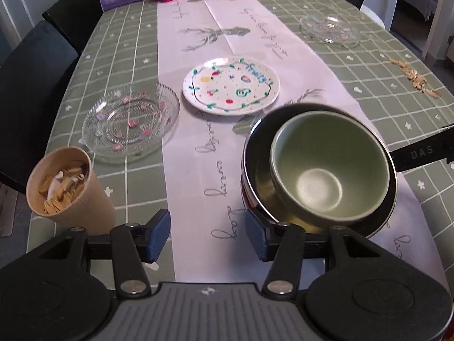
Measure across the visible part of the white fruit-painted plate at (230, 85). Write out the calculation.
Actual size ≈ 14.7 cm
Edges: (182, 87), (280, 84)
Size in pixels = √((280 - 182)² + (87 - 84)²) = 98 px
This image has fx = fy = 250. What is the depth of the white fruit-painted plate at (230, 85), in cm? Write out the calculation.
Distance = focal length · actual size / size in pixels = 250 · 14.7 / 98 = 37.5 cm
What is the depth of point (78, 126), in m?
0.359
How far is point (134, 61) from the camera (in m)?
0.458
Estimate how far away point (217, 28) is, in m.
0.509
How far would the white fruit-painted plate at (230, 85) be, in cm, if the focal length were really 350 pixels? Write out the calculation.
Distance = focal length · actual size / size in pixels = 350 · 14.7 / 98 = 52.5 cm
